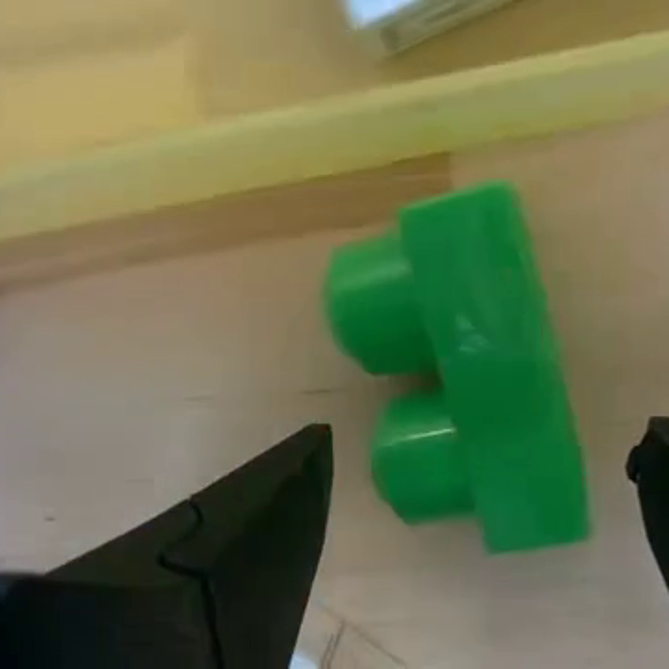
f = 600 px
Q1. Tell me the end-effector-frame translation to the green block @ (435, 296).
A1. left by 9 mm / up by 29 mm / back by 5 mm

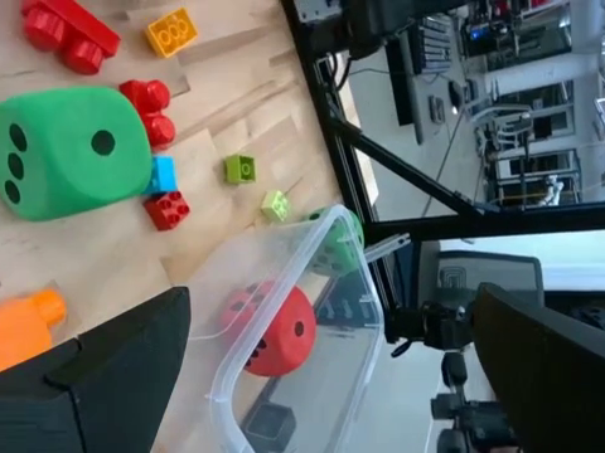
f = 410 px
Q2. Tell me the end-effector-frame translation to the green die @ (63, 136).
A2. left by 150 mm / up by 25 mm / forward by 155 mm

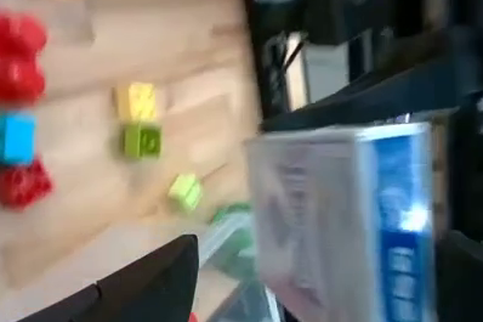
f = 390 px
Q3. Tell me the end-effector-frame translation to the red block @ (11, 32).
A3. left by 191 mm / up by 59 mm / forward by 182 mm

